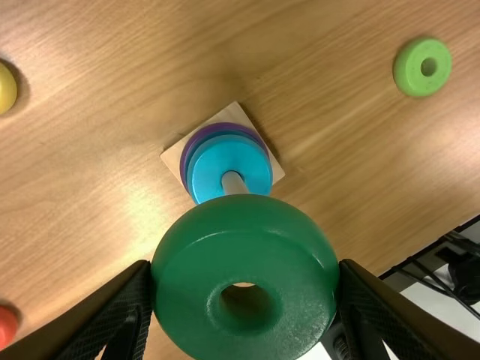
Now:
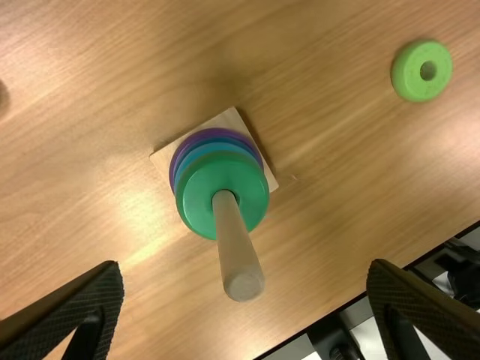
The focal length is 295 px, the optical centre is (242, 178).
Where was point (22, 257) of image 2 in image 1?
[37, 244]
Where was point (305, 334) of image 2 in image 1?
hidden
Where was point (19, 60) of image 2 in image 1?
[40, 53]
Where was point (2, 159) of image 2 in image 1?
[22, 148]
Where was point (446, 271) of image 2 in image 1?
[447, 264]
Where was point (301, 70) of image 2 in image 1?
[308, 66]
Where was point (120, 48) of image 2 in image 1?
[136, 43]
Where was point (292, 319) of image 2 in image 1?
hidden
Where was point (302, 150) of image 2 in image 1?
[308, 142]
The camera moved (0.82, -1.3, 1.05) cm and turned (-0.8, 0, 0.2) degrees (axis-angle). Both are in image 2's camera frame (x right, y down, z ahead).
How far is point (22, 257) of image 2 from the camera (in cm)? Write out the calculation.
In image 1: (37, 244)
Lens distortion: small
Corrected for the turn = (37, 244) rotated by (0.8, 0, -0.2) degrees = (38, 240)
Parallax in y = 240 - 257 = -17 px
Pixels from centre = 240 - 178 = 62 px
Depth = (focal length · move down - pixels from centre · move ahead) / parallax = (295 · (-1.3) - 62 · 1.05) / (-17) = (-383.5 - 65.1) / (-17) = -448.6 / (-17) = 26.4 cm
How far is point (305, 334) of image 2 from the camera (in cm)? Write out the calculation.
In image 1: hidden, so can't triangulate
Depth ≈ 34.4 cm
